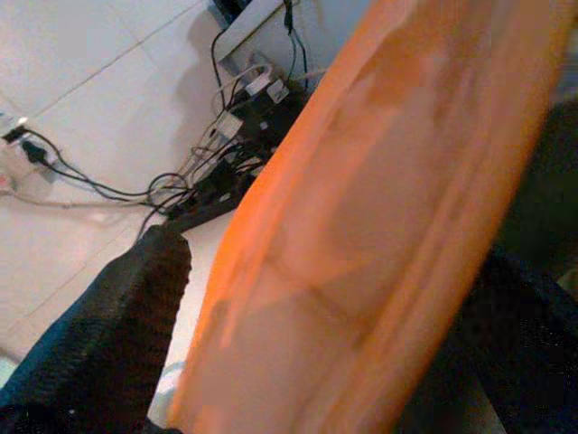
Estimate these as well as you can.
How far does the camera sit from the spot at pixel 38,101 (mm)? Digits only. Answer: 691
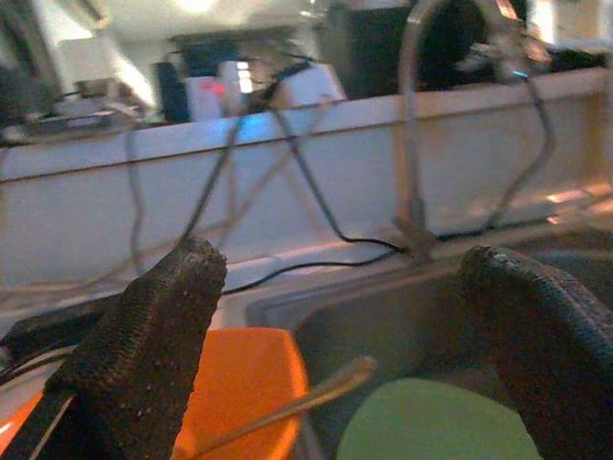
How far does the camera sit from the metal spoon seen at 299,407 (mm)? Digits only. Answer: 211
